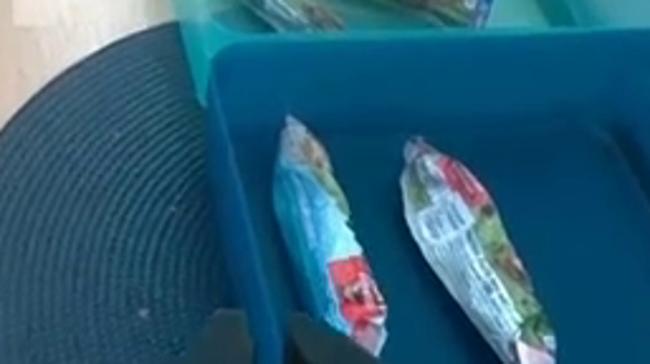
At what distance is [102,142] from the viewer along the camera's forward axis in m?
0.42

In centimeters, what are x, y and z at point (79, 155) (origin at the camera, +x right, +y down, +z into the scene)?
(-12.8, -1.4, 41.0)

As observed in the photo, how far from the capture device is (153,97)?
446 mm

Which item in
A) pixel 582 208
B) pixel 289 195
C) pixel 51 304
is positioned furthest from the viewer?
pixel 582 208

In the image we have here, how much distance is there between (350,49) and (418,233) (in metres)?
0.10

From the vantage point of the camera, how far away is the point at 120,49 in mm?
461

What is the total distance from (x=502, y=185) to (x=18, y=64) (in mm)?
278

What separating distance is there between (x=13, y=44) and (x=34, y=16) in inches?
1.05

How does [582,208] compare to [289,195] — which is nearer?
[289,195]

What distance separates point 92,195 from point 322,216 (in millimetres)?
115

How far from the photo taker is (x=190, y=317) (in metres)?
0.37

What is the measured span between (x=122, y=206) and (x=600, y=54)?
26.8cm

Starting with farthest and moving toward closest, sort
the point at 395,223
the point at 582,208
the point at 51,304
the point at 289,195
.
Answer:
the point at 582,208, the point at 395,223, the point at 289,195, the point at 51,304

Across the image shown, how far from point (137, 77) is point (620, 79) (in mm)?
270

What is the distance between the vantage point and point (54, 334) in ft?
1.15

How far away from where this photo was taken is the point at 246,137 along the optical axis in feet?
1.43

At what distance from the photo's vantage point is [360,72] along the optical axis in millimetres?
426

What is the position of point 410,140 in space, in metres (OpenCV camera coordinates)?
(0.042, -0.021, 0.433)

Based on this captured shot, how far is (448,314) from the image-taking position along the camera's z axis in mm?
413

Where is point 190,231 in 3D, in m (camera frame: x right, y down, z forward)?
(-0.068, 0.025, 0.402)

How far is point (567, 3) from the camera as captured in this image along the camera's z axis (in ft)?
1.80

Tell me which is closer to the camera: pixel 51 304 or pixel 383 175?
pixel 51 304

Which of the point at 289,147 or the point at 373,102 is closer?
the point at 289,147
